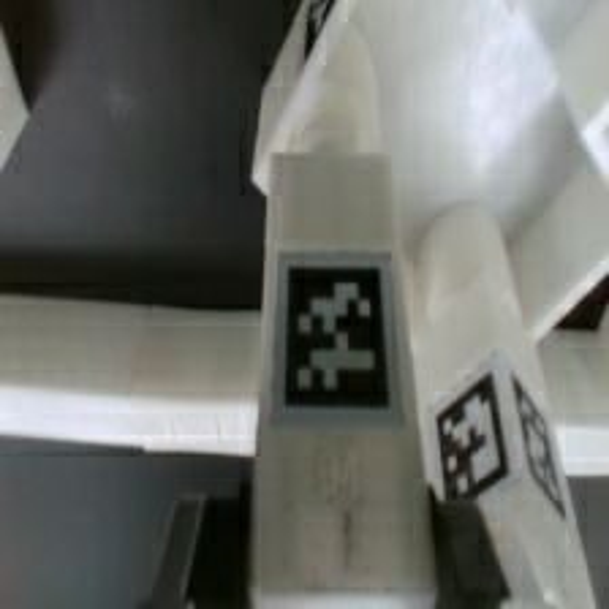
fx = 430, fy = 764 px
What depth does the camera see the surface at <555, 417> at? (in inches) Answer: Approximately 6.7 in.
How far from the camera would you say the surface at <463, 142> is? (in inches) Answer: I'd estimate 6.1 in.
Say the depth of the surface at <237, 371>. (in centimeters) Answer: The camera is 18.5 cm from the surface at <237, 371>.
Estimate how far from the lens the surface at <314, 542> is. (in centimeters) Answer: Maybe 6.8 cm.
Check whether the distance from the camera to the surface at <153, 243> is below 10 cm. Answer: Nope.
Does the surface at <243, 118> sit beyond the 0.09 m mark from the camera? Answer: Yep.
